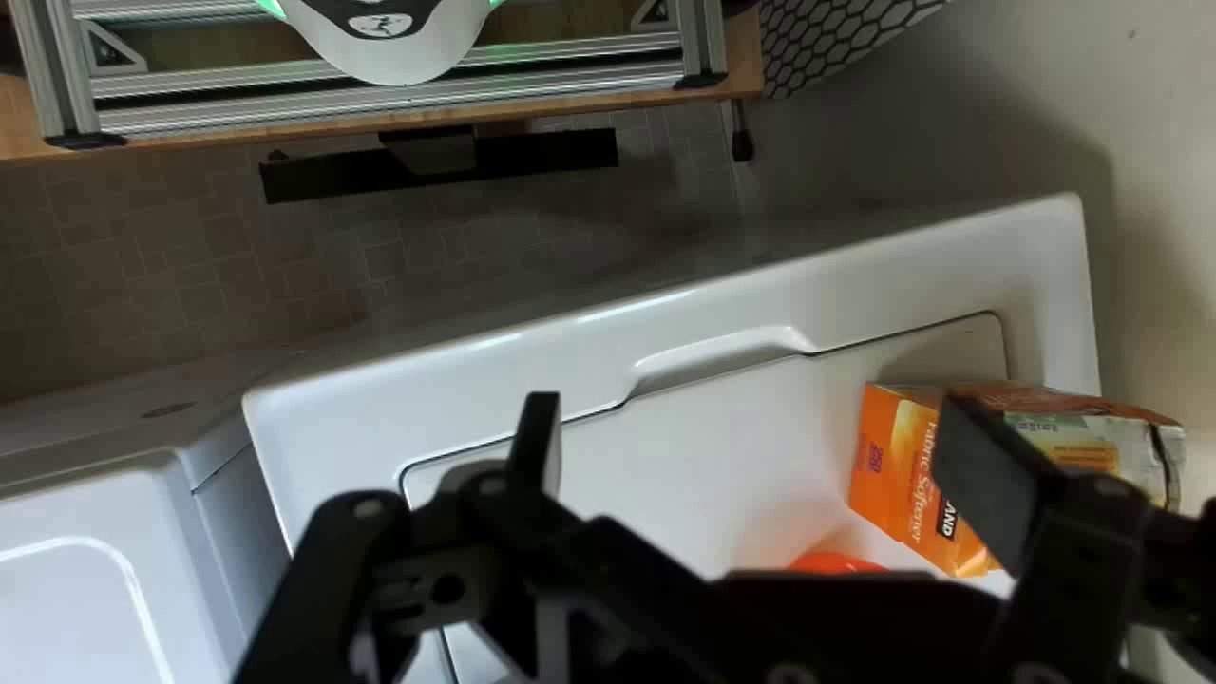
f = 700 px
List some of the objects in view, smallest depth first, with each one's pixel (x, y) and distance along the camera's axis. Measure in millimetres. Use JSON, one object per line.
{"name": "white washing machine", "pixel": [142, 541], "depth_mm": 480}
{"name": "orange fabric softener box", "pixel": [893, 487], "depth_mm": 509}
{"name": "aluminum frame", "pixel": [32, 29], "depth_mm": 521}
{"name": "aluminum frame", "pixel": [73, 61], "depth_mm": 538}
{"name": "white washing machine", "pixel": [716, 420], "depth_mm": 549}
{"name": "aluminum frame", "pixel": [301, 70], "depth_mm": 579}
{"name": "aluminum frame", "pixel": [348, 102], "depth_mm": 592}

